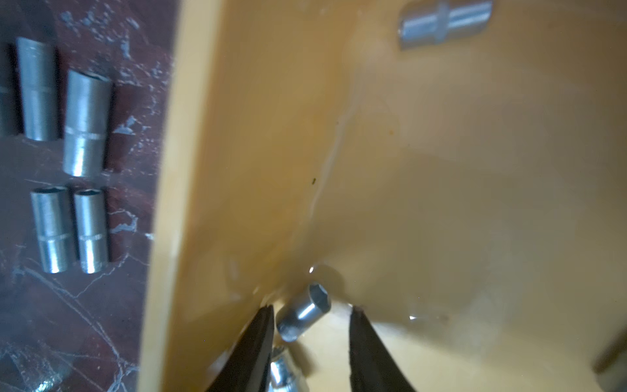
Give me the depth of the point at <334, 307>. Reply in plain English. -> In this image, the depth of the point at <334, 307> is roughly 10.3 cm.
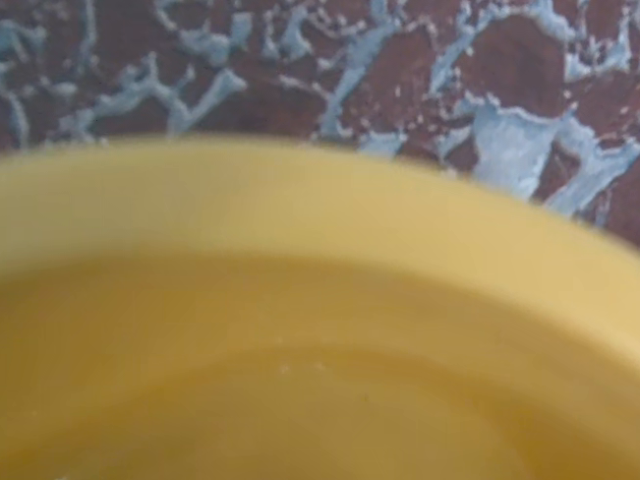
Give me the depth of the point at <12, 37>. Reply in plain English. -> In this image, the depth of the point at <12, 37> is roughly 11.0 cm.
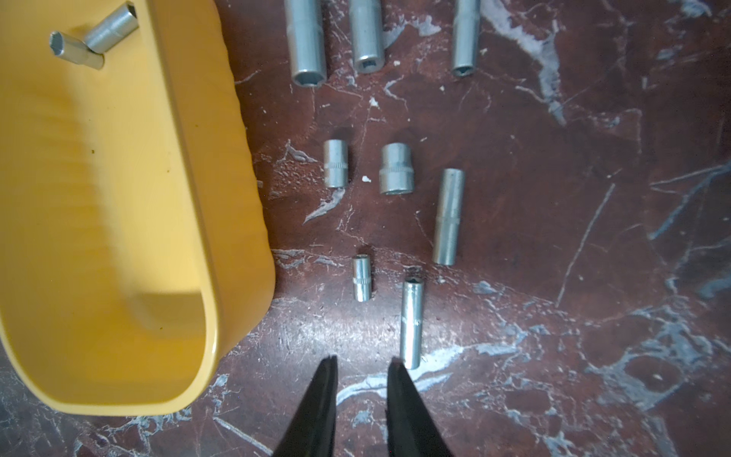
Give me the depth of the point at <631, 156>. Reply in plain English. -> In this image, the depth of the point at <631, 156> is roughly 11.8 cm.
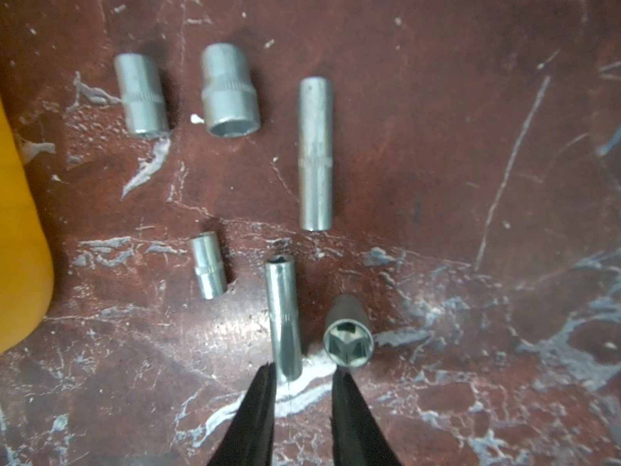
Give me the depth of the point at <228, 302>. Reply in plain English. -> In this image, the depth of the point at <228, 302> is roughly 11.6 cm.
